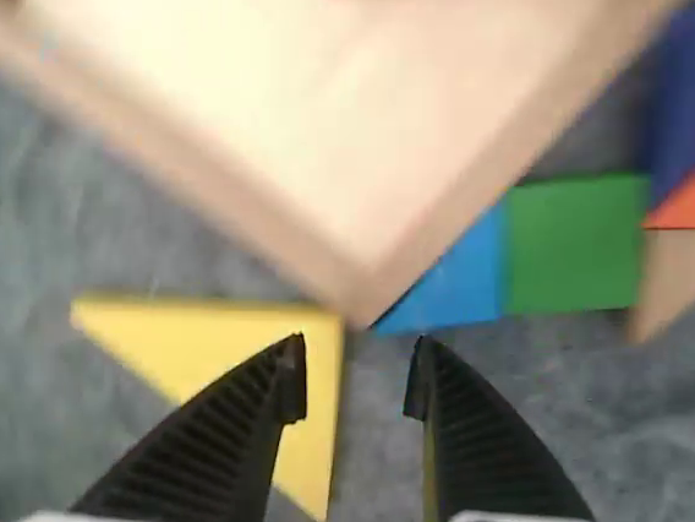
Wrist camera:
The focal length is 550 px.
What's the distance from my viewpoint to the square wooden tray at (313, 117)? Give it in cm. Depth: 13.5 centimeters.
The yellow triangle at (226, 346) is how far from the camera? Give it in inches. Close to 5.8 inches.
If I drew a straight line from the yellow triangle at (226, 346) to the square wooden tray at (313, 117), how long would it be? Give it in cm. roughly 6.3 centimeters
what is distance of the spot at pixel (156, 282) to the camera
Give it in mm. Around 147 millimeters.
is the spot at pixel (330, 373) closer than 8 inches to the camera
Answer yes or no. Yes
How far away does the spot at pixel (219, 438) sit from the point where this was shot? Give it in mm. 92 millimeters from the camera.
